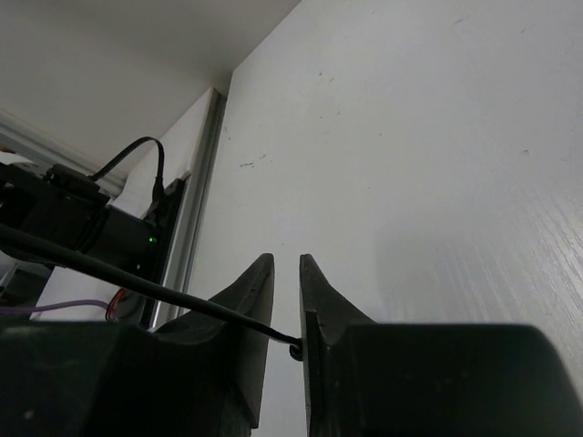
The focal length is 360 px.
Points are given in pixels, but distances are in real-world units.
I'd like to know the distance between the point at (444, 71) and the point at (162, 47). A rough figure will do.
18 inches
distance camera the point at (70, 282)
A rough figure will do.
26 inches
Is the point at (162, 47) farther from the camera than the point at (363, 181), or is it the other way around?
the point at (162, 47)
Depth check: which is nearer the camera, the point at (75, 111) or the point at (444, 71)?
the point at (444, 71)
So how far away from us is the point at (86, 66) in this picture? A rough figure will do.
21 inches
Give me the range from the camera to the point at (381, 314). A rough figure will do.
6 inches
The point at (381, 314) to the point at (75, 111), how far? A rough figure will do.
25 inches
Taking depth into account, what's the distance between the point at (86, 66) and the point at (363, 181)? A rough figure will do.
21 inches
